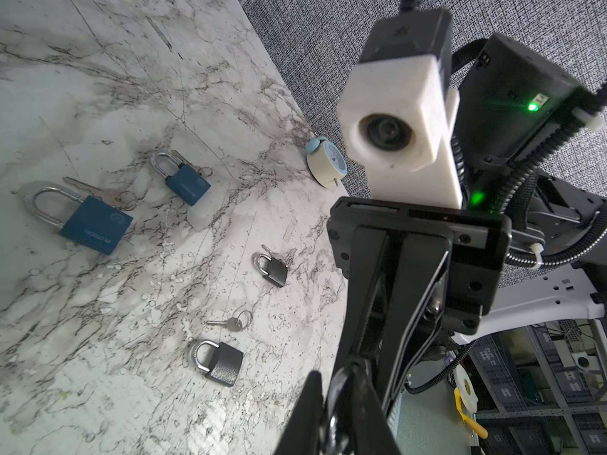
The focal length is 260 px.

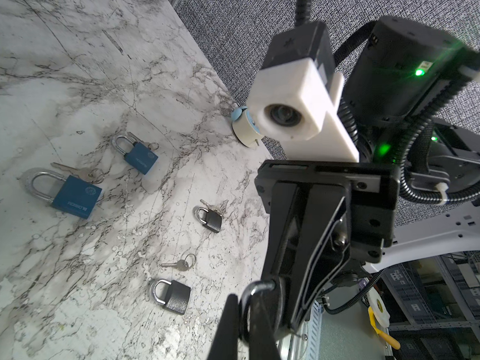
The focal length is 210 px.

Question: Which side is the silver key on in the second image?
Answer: left

